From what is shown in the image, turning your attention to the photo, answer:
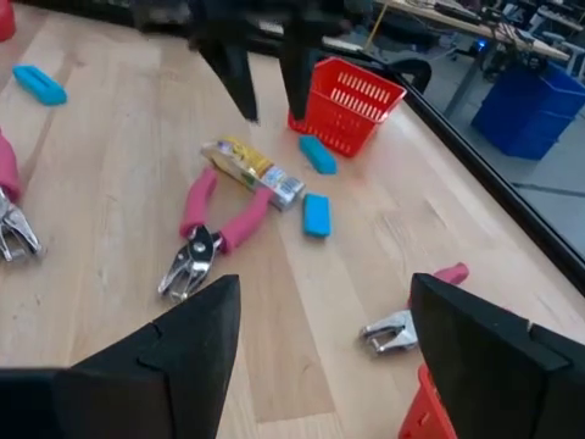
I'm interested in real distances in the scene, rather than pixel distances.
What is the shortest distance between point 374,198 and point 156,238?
22.4cm

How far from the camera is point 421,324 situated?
99 mm

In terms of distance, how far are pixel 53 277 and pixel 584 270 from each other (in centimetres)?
45.5

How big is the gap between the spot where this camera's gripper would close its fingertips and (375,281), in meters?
0.21

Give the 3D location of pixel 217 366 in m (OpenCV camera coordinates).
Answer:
(-0.016, 0.031, 0.083)

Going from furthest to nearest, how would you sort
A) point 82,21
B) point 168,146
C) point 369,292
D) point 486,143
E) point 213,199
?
point 486,143, point 82,21, point 168,146, point 213,199, point 369,292

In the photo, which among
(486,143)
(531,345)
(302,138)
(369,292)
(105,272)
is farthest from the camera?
(486,143)

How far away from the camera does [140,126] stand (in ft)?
1.25

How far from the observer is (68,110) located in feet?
1.20

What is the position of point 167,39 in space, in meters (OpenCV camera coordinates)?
(-0.182, -0.261, 0.571)

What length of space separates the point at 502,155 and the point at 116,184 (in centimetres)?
304.6

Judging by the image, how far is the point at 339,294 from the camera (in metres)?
0.29

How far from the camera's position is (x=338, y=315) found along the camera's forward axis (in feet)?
0.91

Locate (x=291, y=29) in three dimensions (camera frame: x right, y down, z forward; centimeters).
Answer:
(-0.1, -15.0, 31.3)

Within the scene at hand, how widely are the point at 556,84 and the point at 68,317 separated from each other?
335.9 centimetres

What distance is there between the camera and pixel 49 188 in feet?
0.94

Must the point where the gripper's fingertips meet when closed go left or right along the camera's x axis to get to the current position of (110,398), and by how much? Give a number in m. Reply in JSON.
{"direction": "left", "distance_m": 0.029}

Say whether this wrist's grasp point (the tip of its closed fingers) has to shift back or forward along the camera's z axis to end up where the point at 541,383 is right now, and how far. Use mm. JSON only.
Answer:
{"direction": "back", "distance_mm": 50}

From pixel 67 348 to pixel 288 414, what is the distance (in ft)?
0.40

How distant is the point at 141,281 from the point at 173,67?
350 mm

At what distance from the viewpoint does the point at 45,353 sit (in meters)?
0.20

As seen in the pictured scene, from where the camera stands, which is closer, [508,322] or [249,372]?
[508,322]

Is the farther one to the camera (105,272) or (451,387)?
(105,272)

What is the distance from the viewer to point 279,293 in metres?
0.28

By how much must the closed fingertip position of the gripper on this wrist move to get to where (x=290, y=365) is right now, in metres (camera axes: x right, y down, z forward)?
(-0.010, 0.068, 0.126)

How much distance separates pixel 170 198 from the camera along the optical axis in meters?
0.32

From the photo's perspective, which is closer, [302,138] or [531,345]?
[531,345]
